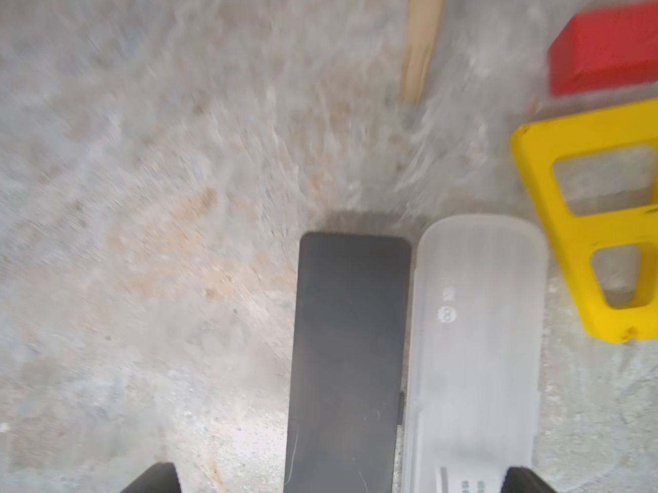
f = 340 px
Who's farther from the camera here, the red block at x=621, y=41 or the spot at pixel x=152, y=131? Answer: The spot at pixel x=152, y=131 is further away.
